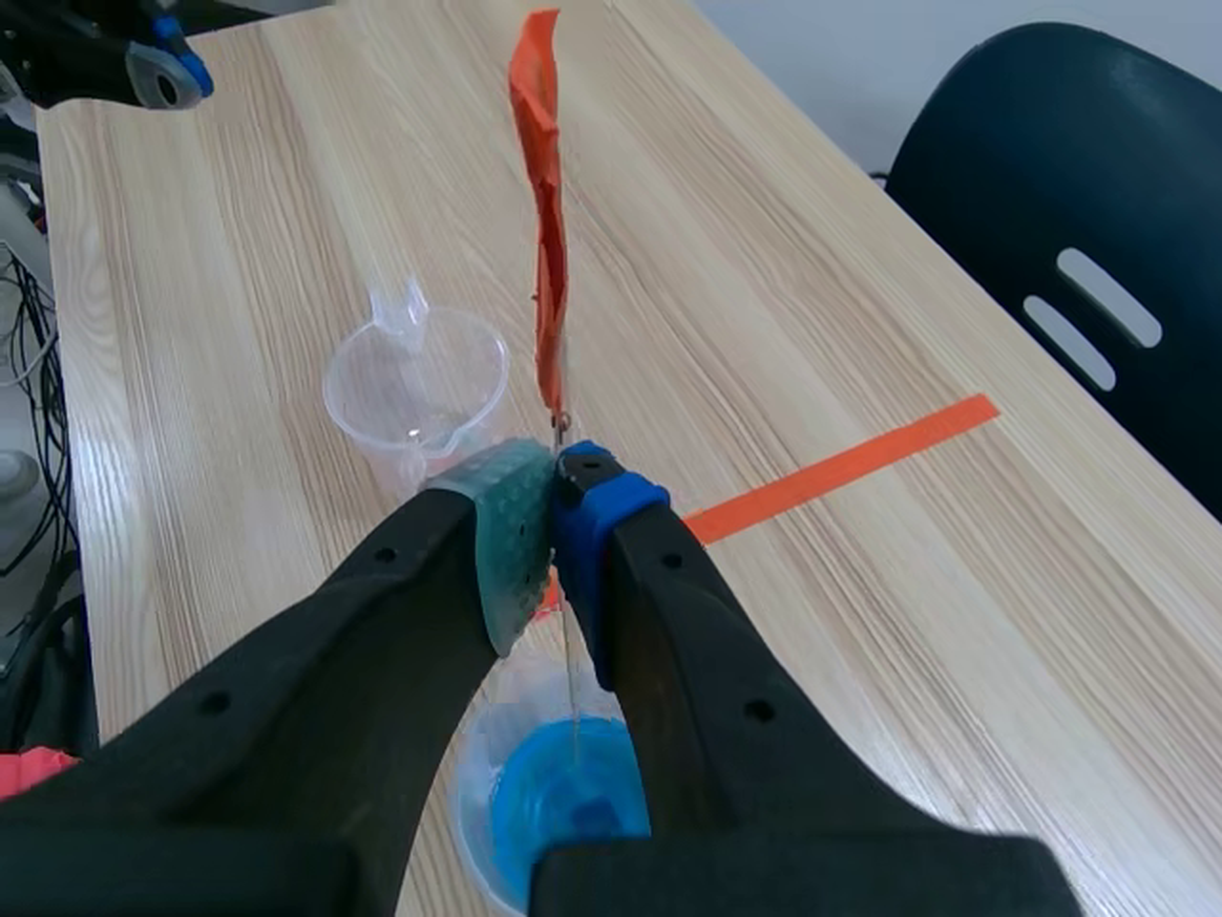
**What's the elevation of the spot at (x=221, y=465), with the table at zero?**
0 millimeters

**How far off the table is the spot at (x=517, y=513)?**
287 millimeters

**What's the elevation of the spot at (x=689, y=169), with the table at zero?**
0 millimeters

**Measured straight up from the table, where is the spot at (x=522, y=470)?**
289 millimeters

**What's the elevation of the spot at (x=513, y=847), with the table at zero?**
27 millimeters

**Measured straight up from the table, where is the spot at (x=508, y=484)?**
292 millimeters

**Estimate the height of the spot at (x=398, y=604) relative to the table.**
308 millimeters

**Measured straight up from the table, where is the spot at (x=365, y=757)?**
303 millimeters

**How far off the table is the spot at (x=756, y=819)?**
324 millimeters

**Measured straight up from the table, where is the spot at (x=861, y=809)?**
323 millimeters

